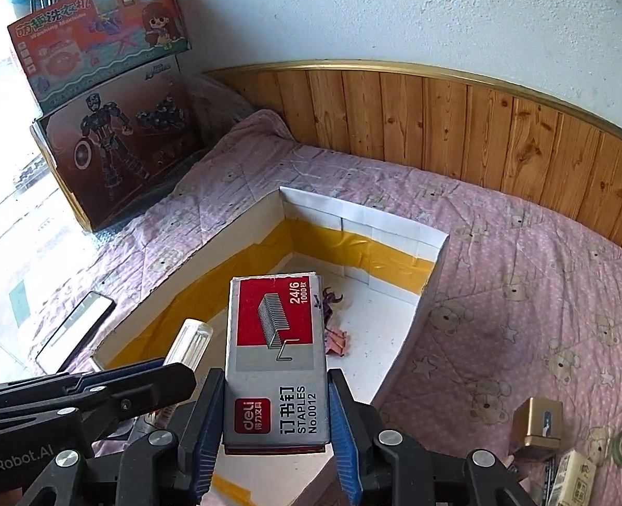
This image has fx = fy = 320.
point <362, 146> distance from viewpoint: 73 cm
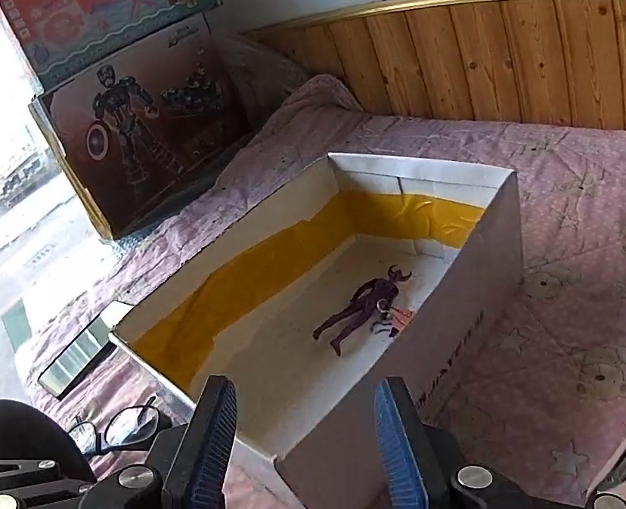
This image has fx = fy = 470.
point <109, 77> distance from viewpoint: 81 cm
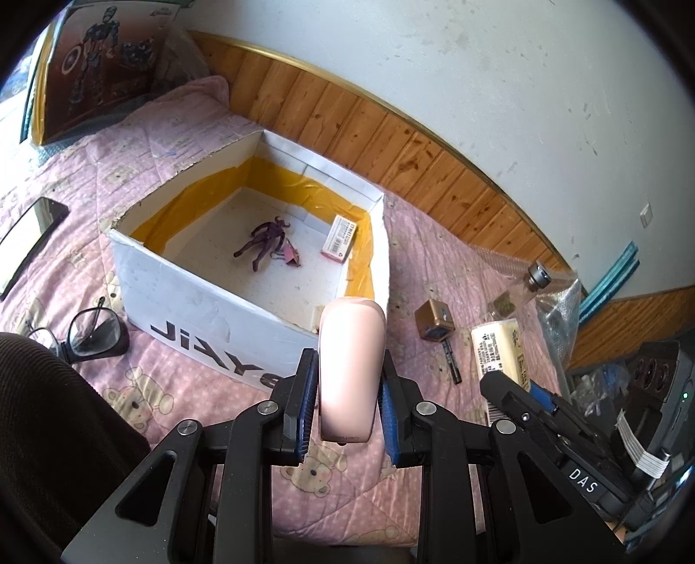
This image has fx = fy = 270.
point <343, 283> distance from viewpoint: 39 cm
